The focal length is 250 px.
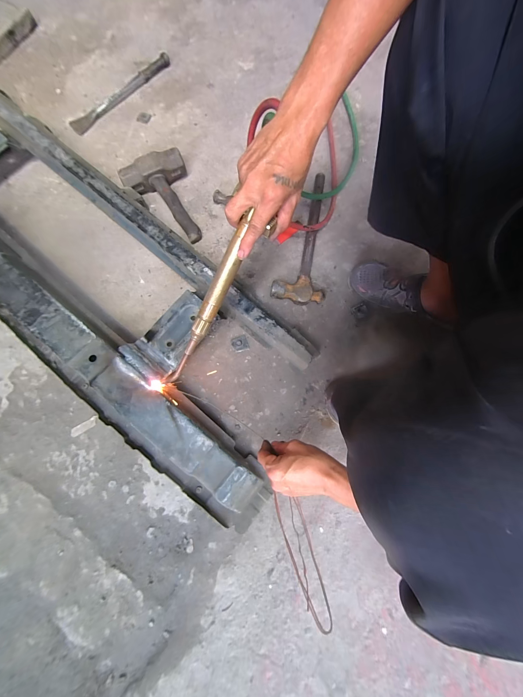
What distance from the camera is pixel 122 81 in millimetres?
750

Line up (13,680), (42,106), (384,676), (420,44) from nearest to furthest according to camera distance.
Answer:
(420,44) → (384,676) → (13,680) → (42,106)

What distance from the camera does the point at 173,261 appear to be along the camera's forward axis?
55.3cm

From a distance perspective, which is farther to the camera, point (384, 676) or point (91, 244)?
point (91, 244)

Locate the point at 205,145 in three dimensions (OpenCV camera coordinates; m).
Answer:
(-0.155, -0.560, 0.700)

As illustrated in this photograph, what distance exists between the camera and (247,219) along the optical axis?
1.140 feet

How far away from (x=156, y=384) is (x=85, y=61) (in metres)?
1.039

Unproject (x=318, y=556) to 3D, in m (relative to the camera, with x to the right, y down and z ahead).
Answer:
(0.097, 0.357, 0.436)

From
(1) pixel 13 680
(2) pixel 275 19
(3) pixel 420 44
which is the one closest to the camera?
(3) pixel 420 44

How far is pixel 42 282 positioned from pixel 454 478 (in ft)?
2.234

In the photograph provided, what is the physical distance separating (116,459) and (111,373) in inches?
7.66

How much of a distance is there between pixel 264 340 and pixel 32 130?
753 mm

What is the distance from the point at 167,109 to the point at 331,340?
0.809 meters

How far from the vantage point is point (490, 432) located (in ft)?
0.299

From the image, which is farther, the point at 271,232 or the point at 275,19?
the point at 275,19

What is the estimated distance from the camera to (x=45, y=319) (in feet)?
1.525

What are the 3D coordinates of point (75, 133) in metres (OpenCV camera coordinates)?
(-0.515, -0.595, 0.703)

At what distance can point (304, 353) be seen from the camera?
0.494 meters

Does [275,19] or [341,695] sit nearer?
[341,695]

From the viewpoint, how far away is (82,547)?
18.87 inches

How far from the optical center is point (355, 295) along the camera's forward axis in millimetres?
595

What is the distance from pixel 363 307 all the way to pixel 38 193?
87.0 cm

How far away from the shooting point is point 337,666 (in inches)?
15.15
